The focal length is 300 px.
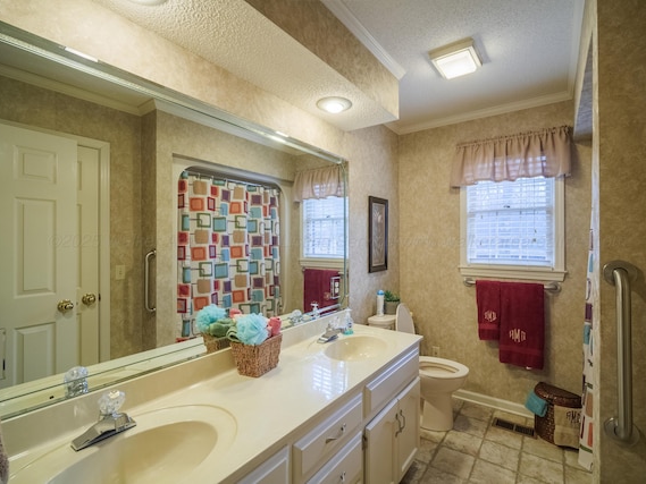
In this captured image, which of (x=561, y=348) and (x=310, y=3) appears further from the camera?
(x=561, y=348)

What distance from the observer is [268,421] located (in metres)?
0.96

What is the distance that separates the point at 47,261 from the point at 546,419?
2.95 meters

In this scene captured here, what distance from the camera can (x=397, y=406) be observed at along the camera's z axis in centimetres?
156

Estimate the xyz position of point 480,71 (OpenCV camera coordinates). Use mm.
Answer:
(1049, -1127, 1954)

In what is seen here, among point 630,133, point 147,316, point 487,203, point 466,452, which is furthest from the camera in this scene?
point 487,203

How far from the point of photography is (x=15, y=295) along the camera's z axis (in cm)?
93

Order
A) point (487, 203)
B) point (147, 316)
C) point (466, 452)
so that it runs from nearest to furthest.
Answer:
1. point (147, 316)
2. point (466, 452)
3. point (487, 203)

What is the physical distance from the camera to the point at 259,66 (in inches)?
53.5

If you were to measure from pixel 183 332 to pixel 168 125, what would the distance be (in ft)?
2.83

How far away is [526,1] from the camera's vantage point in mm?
1363

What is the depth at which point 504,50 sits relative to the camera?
172cm

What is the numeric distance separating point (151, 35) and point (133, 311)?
102 centimetres

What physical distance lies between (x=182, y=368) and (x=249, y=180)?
93cm

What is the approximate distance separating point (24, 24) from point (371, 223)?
2.08 metres

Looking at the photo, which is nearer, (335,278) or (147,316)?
(147,316)

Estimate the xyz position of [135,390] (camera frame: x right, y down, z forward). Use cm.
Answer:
(-64, 51, 107)

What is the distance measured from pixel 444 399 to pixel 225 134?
2.32 meters

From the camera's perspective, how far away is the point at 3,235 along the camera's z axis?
0.90 m

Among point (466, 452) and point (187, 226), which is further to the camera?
point (466, 452)

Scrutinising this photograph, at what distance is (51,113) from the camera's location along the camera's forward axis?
0.98 m

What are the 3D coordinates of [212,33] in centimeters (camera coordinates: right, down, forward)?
(-41, -78, 115)

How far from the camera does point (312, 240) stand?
2.01 meters
